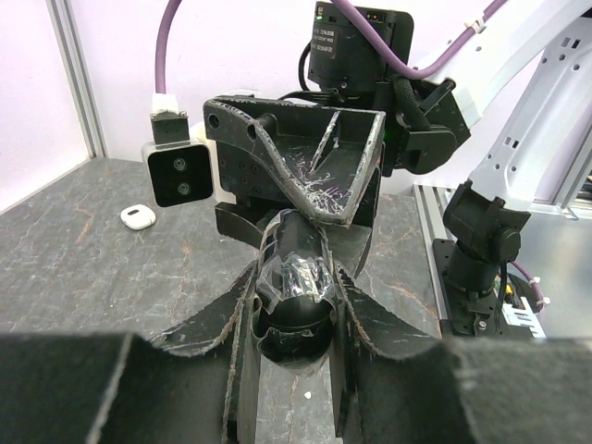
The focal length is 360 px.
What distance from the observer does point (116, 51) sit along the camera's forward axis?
2.364 feet

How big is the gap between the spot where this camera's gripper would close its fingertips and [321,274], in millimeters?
41

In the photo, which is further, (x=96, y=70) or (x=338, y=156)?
(x=96, y=70)

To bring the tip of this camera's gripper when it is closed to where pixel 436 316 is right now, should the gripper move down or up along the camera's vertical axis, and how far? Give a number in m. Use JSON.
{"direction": "down", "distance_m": 0.103}

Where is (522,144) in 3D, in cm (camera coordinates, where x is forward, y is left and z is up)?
(39.2, -24.1, 8.6)

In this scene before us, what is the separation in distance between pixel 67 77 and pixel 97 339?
894 millimetres

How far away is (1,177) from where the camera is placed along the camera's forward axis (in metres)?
0.627

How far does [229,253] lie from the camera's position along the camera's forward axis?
54.9 centimetres

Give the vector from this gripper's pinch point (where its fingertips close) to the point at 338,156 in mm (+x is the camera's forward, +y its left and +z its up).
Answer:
(20, -19, 50)

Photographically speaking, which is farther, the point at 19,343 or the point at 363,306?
the point at 363,306

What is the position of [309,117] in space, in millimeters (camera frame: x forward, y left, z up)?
(188, -4, 55)

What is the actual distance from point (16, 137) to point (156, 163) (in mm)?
597

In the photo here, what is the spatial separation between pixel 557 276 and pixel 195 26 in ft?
2.468

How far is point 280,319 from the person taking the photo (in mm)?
89

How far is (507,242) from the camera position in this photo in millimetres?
423

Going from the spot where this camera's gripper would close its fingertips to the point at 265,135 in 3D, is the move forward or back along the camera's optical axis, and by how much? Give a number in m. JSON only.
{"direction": "forward", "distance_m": 0.023}

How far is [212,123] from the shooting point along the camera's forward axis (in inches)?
8.07

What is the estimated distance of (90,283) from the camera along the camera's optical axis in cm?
48.0

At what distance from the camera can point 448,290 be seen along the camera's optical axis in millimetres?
494

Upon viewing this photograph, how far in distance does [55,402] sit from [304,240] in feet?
0.309

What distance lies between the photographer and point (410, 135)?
0.893 feet

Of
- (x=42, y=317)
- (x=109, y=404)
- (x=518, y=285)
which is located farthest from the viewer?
(x=518, y=285)

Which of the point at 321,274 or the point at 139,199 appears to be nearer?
the point at 321,274

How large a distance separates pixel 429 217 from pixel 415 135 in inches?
16.81

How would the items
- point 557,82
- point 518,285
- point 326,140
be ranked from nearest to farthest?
1. point 326,140
2. point 557,82
3. point 518,285

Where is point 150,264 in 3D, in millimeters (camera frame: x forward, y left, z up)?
(519, 217, -59)

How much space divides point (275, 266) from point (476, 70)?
10.66 inches
